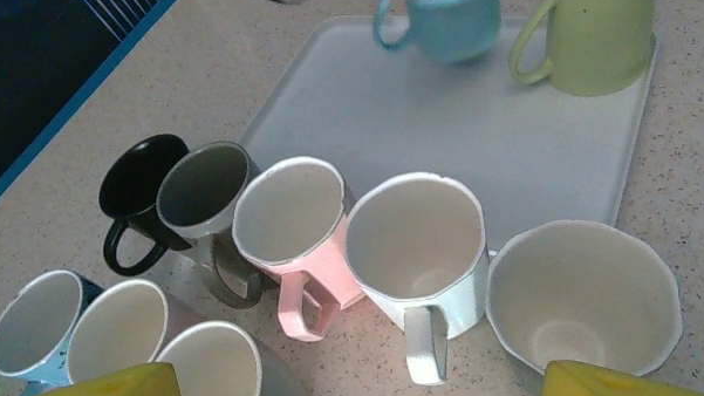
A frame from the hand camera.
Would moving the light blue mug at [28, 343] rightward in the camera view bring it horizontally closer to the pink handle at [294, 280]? yes
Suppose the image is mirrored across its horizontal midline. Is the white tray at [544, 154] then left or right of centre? right
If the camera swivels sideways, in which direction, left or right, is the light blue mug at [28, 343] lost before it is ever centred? right
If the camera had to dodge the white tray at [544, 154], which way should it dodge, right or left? left
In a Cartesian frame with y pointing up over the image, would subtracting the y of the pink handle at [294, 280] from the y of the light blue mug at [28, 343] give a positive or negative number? negative
